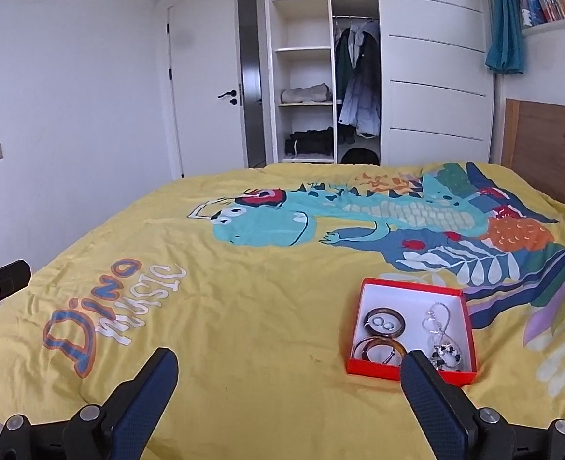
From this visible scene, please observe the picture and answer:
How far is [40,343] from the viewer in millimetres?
451

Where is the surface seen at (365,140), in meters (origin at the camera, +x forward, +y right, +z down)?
(2.167, 0.627, -0.705)

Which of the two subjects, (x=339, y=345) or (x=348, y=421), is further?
(x=339, y=345)

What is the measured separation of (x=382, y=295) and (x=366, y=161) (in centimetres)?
173.8

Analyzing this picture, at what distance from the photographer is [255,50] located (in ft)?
6.780

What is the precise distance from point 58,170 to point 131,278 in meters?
1.332

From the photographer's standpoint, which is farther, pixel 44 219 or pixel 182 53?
pixel 182 53

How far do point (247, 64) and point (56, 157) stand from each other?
4.870ft

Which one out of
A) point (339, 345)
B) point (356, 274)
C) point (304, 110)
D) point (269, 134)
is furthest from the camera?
point (269, 134)

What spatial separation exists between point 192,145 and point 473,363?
2548mm

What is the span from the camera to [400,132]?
1641 millimetres

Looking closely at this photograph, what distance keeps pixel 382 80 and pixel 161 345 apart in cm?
172.4

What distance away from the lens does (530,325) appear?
396 millimetres

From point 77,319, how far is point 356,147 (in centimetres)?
216.4

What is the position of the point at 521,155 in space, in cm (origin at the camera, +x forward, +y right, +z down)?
(114.4, 122.5, -44.2)

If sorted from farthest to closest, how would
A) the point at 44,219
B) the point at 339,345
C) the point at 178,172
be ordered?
the point at 178,172 > the point at 44,219 > the point at 339,345

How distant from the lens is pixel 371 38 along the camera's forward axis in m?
1.496

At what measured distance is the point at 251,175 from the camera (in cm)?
143.9

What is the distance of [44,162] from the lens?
1.301m

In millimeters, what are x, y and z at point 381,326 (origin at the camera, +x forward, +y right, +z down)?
(485, 176, 166)

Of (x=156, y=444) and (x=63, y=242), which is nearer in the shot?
(x=156, y=444)

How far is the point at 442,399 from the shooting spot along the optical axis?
0.075 metres

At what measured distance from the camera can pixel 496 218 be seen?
78.3 centimetres
